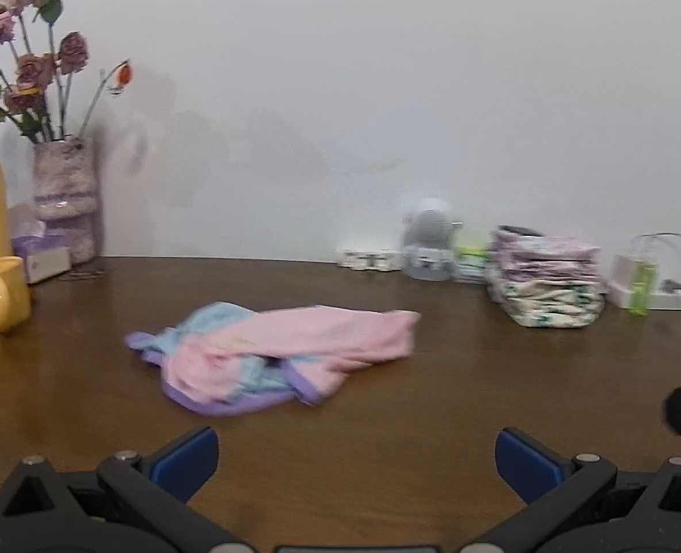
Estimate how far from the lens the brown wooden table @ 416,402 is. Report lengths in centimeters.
about 34 cm
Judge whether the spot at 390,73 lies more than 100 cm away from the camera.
nope
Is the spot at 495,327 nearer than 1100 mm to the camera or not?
yep
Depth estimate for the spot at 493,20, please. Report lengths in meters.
about 0.63 m
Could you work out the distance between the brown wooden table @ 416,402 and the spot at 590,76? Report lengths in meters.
about 0.70 m
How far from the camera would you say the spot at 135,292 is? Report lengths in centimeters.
about 57 cm
